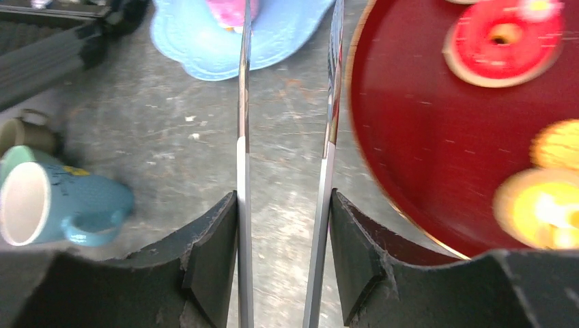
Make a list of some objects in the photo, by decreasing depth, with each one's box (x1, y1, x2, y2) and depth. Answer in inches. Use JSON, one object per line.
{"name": "brown mug", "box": [0, 109, 57, 156], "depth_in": 16.2}
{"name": "green mug", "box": [0, 146, 63, 187], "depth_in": 15.2}
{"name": "light blue plate", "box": [151, 0, 334, 81], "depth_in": 14.4}
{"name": "blue mug", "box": [0, 162, 134, 247], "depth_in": 12.7}
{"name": "dark red round tray", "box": [347, 0, 579, 258], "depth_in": 9.6}
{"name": "red donut", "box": [444, 0, 563, 87], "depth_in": 8.4}
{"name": "orange cookie", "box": [531, 120, 579, 173], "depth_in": 8.0}
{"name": "orange cookie", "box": [493, 169, 579, 249], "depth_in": 7.2}

